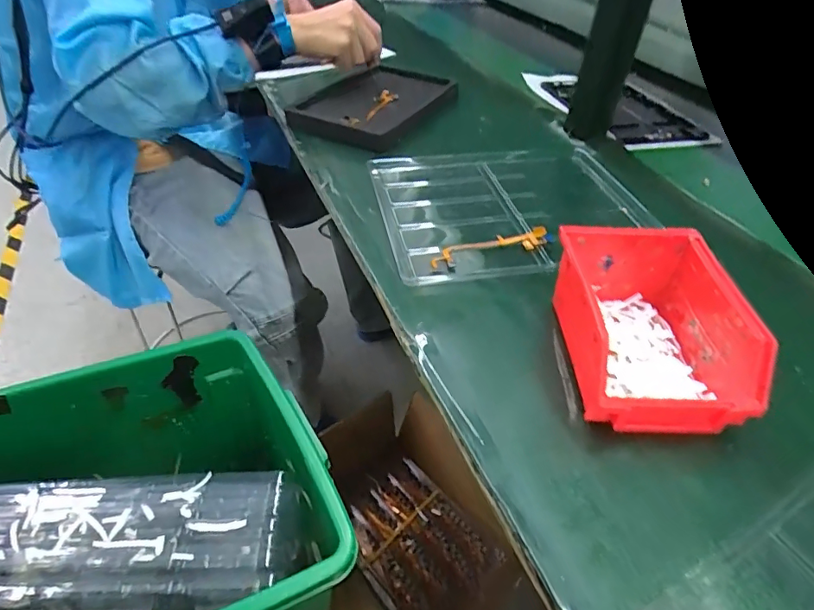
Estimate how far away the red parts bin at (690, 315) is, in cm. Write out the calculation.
Endpoints: (561, 335), (775, 336)
Actual size ~ 15.4 cm
Apparent size = sqrt((775 - 561)**2 + (336 - 335)**2) = 214 px
Focal length ~ 490 px
Depth = focal length * actual size / apparent size = 490 * 15.4 / 214 = 35.3 cm
